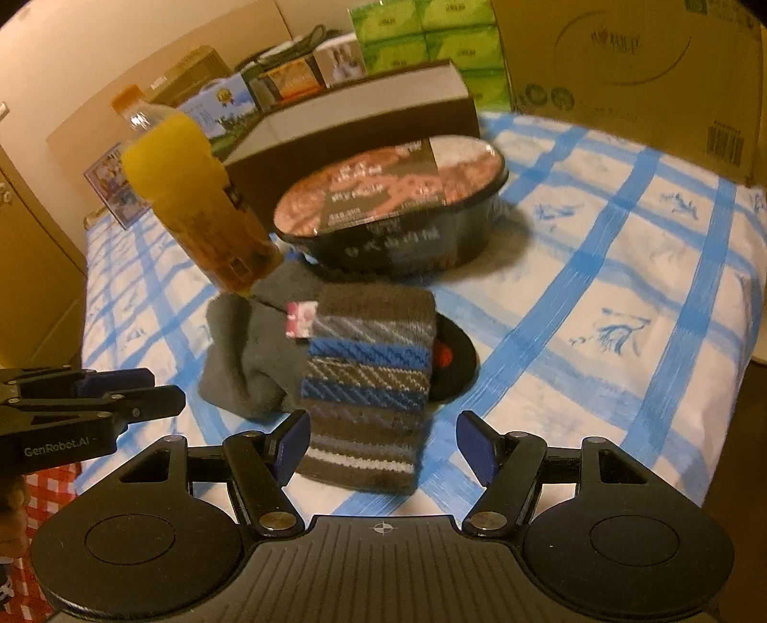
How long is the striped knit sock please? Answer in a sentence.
In the real world, the longest dimension of the striped knit sock is about 146 millimetres.
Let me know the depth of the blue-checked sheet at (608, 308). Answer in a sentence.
The depth of the blue-checked sheet is 243 millimetres.
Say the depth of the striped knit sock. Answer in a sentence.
The estimated depth of the striped knit sock from the camera is 241 millimetres.
